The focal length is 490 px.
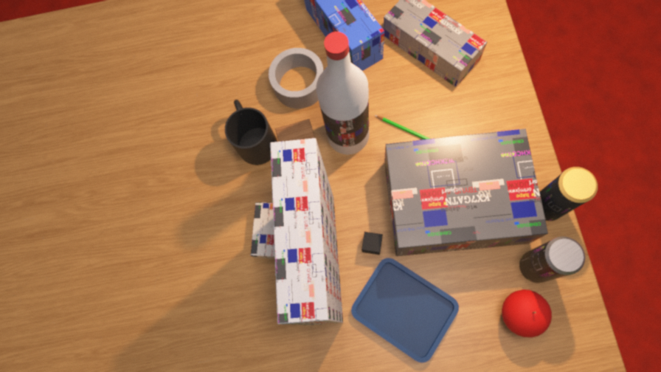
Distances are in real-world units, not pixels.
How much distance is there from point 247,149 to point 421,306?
38.3 centimetres

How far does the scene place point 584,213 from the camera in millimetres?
1695

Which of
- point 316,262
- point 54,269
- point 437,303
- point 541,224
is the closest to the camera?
point 316,262

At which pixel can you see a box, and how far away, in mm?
(304, 236), 559 mm

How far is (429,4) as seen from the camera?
0.880 meters

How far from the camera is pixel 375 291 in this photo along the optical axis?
806mm

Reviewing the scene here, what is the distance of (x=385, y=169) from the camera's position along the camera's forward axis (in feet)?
2.810

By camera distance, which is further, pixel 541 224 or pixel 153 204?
pixel 153 204

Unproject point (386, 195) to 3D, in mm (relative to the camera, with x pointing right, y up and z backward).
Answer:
(98, -16, -853)

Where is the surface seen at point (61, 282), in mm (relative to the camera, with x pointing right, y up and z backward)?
(-471, -169, -858)

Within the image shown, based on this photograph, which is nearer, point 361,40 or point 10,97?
point 361,40

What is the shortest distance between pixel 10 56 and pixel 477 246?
98.2 cm

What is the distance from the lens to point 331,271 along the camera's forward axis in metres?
0.647

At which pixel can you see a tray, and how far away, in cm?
[405,309], 79.4 cm

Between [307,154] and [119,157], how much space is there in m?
0.493

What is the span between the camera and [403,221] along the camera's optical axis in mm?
745

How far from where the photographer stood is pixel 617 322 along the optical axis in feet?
5.215

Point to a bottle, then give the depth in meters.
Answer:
[343,97], 0.683 meters

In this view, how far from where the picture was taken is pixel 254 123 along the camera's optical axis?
34.80 inches

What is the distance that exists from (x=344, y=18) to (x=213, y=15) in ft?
0.977
